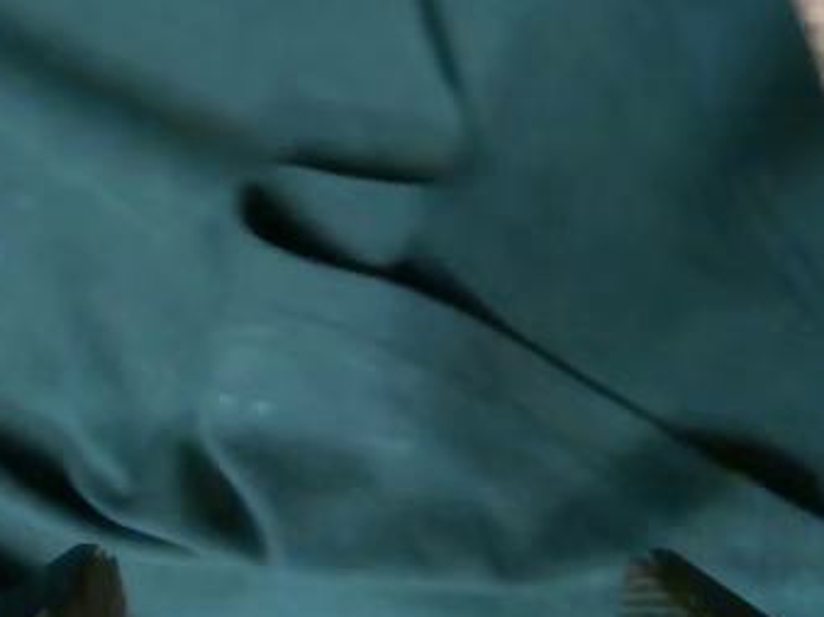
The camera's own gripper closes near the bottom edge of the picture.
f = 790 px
To be level with the fabric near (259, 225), the gripper must still advance 10.1 cm.
Measured against the claw, the fabric lies left.
In the gripper's camera frame, the direction toward the fabric is up.
